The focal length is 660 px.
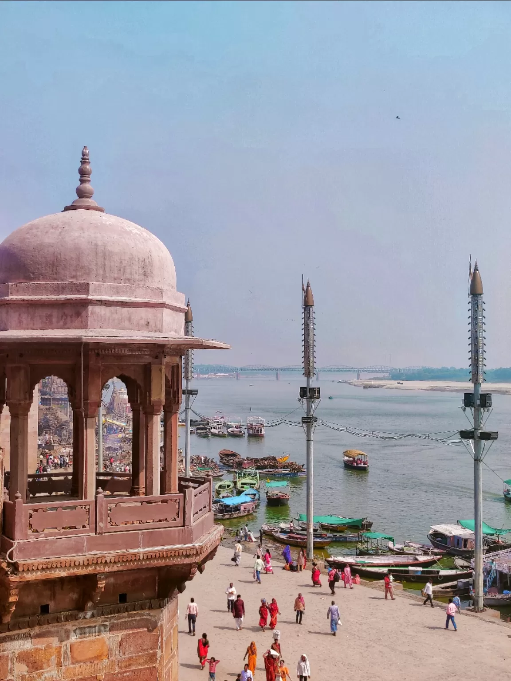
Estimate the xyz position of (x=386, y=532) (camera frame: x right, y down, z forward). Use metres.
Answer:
(8.78, 12.90, 44.25)

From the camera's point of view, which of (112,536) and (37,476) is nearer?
(112,536)

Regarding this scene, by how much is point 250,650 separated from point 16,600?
10507 mm

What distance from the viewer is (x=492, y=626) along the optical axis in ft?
72.1

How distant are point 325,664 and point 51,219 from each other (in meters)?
15.1

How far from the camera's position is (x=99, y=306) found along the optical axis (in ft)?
26.3

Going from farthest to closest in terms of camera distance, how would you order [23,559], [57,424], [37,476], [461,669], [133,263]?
[57,424], [461,669], [37,476], [133,263], [23,559]

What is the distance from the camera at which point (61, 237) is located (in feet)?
26.5

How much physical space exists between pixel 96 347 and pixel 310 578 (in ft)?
71.4

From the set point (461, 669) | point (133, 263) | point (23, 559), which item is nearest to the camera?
point (23, 559)

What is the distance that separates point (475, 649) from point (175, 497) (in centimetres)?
1594

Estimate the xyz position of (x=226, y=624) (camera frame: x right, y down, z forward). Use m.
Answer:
(-0.92, 8.97, 20.78)

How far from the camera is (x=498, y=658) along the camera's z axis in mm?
19062

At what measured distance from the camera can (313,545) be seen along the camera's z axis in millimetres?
37625

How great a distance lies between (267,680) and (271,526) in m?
28.1

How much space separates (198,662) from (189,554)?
432 inches

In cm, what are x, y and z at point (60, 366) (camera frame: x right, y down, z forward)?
(-246, 33, 830)

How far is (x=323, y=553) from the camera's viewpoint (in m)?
37.4

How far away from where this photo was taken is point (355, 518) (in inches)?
1790

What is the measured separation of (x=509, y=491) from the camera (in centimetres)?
5566

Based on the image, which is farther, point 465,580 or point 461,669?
point 465,580

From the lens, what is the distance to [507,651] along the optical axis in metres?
19.5

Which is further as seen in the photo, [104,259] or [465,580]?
[465,580]
